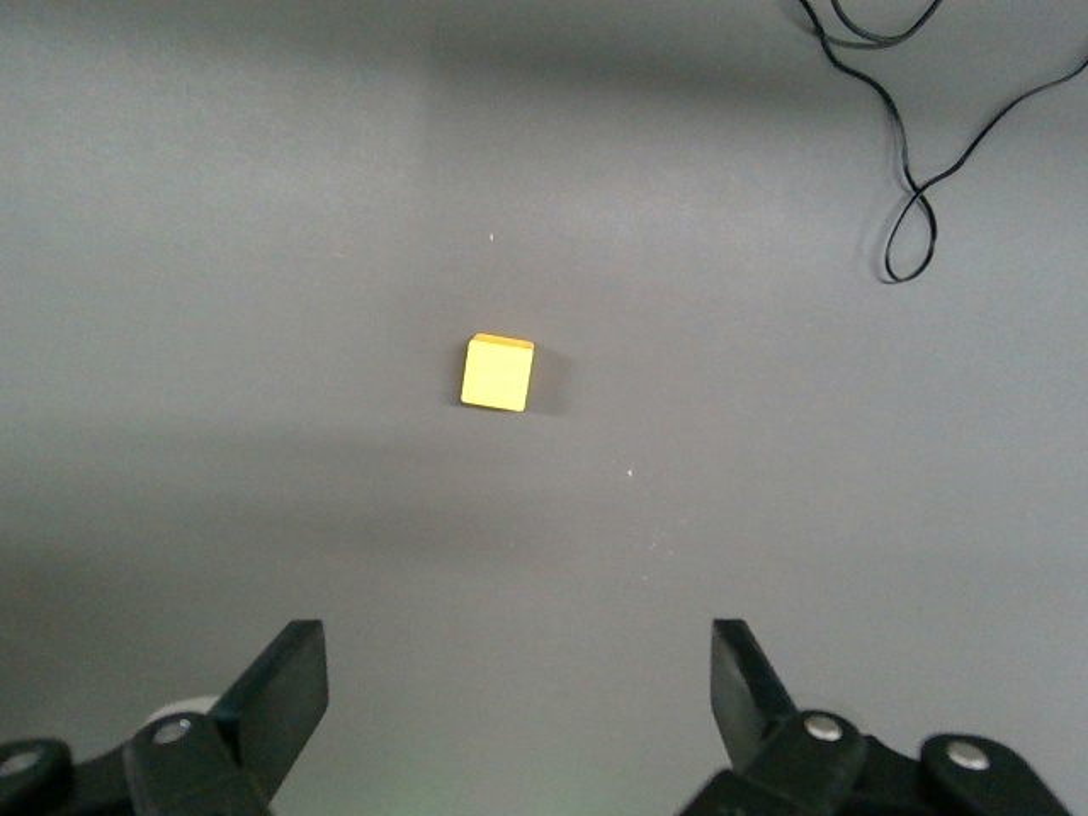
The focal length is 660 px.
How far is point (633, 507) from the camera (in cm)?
59.9
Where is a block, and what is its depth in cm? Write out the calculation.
Pixel: (500, 361)
Edge pixels: (492, 406), (502, 337)
Size in pixels = √((502 - 492)² + (406 - 337)²) = 70 px
Physical size ≈ 5.5 cm
Depth = focal length × physical size / size in pixels = 660 × 5.5 / 70 = 51.9 cm
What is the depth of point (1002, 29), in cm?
52.0
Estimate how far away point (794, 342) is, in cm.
56.9
